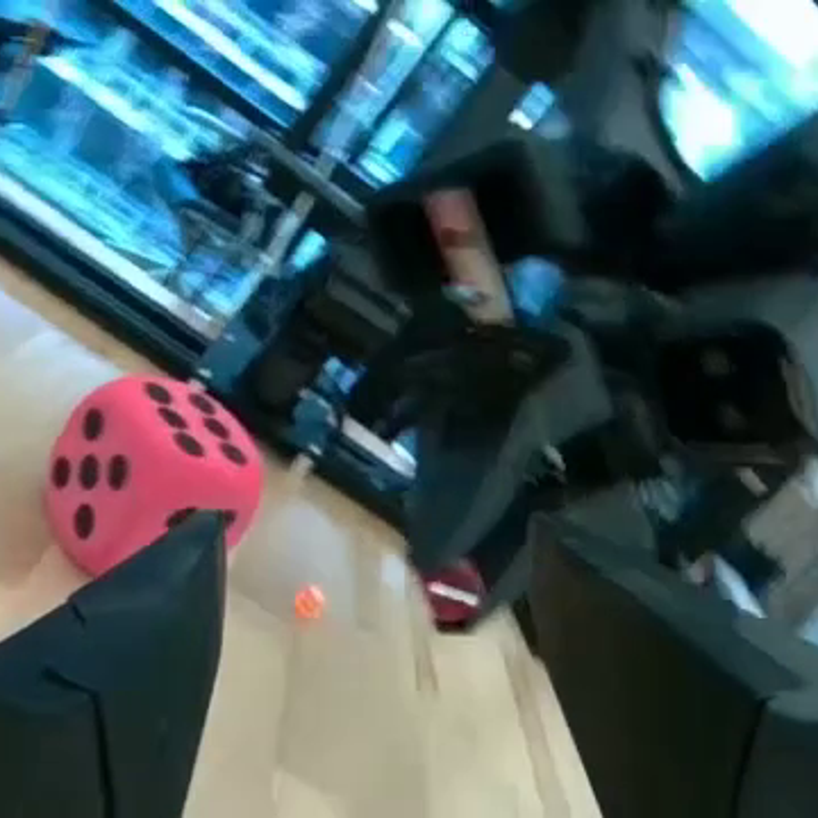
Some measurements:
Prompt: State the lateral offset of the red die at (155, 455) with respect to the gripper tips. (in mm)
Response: 77 left

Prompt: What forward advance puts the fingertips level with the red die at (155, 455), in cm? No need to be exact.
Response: 21

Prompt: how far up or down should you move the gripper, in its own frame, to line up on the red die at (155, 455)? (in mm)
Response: 74 down

